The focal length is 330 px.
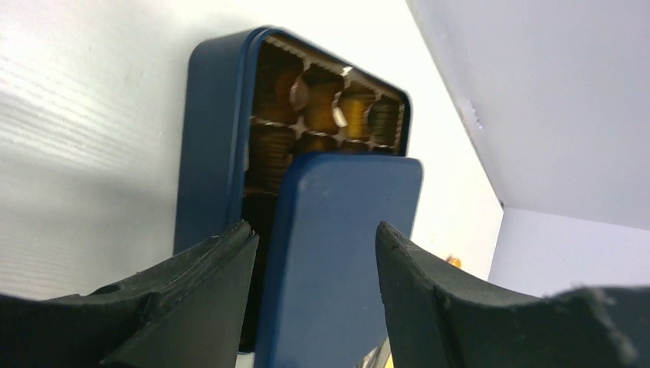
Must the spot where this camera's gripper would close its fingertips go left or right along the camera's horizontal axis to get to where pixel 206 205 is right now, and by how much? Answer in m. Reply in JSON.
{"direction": "left", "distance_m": 0.059}

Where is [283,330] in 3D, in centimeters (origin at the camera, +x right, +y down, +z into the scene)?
(-2.3, 8.2, 19.1)

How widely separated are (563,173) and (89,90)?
83.2cm

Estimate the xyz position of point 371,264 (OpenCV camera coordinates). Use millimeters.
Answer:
(37, 59, 255)

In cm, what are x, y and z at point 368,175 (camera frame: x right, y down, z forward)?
(3.1, -0.9, 23.1)

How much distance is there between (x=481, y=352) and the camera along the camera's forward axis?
5.2cm

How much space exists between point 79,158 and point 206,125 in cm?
6.4

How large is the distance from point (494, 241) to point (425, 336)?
0.984 m

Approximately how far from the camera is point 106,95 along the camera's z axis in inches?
6.64

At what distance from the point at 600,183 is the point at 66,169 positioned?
882mm

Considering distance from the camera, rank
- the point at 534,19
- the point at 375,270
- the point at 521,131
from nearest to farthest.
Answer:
the point at 375,270
the point at 534,19
the point at 521,131

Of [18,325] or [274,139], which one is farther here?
[274,139]

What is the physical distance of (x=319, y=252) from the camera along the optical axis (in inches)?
7.99

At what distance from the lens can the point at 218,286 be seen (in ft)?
0.327

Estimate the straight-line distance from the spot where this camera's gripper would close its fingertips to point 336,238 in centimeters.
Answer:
6.8

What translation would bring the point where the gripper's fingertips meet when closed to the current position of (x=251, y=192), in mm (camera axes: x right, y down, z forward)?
(-36, -15, 43)

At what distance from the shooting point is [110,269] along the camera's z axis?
18.2 cm

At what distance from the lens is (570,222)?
903mm

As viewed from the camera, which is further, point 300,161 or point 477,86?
point 477,86

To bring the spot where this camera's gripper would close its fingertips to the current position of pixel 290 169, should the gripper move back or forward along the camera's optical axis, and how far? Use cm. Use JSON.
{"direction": "forward", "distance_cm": 3.5}

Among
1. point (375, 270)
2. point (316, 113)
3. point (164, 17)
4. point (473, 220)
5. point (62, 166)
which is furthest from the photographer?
point (473, 220)

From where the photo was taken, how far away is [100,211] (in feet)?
0.570

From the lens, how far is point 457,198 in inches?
24.43

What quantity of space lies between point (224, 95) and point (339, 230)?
0.107 m

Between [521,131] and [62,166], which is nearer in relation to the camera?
[62,166]

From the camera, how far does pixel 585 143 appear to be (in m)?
0.579

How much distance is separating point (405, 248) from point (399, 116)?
0.203m
